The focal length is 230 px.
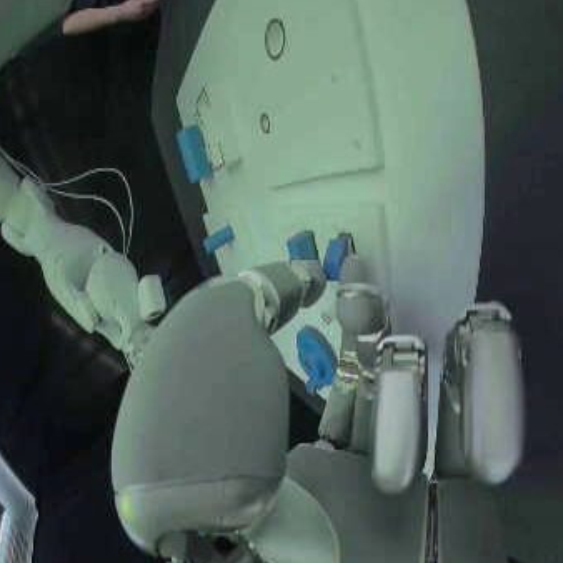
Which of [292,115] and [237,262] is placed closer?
[292,115]

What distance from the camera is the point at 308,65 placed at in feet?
0.358

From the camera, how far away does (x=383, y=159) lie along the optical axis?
10.4 centimetres

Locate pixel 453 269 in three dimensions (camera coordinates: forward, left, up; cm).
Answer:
(9.4, -8.6, 0.7)

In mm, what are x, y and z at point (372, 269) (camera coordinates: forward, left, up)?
(131, -54, 7)

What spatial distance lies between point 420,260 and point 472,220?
34 mm

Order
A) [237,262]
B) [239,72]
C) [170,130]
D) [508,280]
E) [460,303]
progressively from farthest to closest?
[170,130], [237,262], [239,72], [460,303], [508,280]

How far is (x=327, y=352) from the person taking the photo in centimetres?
21.4

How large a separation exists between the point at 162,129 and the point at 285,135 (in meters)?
0.443

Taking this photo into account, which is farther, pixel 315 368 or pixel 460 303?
pixel 315 368

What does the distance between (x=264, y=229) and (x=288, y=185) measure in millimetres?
61

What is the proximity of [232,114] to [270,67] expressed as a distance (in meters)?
0.073

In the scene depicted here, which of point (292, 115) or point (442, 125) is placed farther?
point (292, 115)

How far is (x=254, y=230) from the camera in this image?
0.243m

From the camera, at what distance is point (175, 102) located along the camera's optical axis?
1.062 feet

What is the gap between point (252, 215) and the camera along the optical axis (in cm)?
23.6

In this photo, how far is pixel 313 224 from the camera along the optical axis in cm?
16.1

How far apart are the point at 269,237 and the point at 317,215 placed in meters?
0.078

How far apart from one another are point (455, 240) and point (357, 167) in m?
0.059

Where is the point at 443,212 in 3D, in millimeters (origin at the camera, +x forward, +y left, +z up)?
(89, -76, 29)

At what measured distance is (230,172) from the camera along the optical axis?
24.4cm

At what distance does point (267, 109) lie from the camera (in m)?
0.150

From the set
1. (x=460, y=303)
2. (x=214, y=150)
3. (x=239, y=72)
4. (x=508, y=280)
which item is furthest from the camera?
(x=214, y=150)
